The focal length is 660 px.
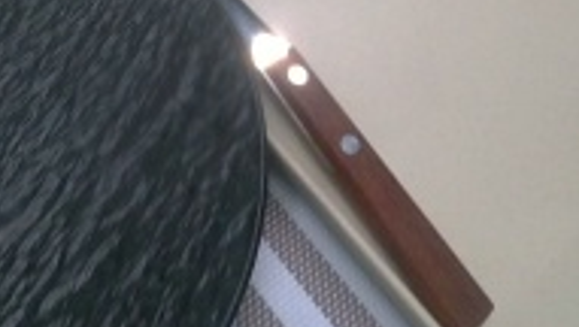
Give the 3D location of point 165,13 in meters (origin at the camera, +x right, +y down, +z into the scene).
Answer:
(-0.038, -0.046, 0.196)

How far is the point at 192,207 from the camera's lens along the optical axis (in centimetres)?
17.4

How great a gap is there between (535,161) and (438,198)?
0.040 meters

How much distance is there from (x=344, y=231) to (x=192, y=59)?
66 mm

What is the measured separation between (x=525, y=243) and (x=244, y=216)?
0.308ft

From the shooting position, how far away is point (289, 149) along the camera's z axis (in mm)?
205

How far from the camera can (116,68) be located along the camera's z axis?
0.617 feet

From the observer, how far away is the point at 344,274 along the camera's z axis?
197 mm

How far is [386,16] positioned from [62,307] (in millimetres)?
149

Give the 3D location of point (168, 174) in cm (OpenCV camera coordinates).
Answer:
(-3.3, 0.3, 17.8)

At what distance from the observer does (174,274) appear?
6.52 inches

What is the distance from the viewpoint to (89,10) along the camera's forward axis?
0.635 ft

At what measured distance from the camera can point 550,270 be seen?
0.212 m

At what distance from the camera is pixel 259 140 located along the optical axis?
0.604 feet

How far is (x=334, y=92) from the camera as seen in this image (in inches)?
8.65

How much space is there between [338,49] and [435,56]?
0.036 metres

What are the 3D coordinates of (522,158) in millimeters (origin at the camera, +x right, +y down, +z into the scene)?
(77, -2, 227)
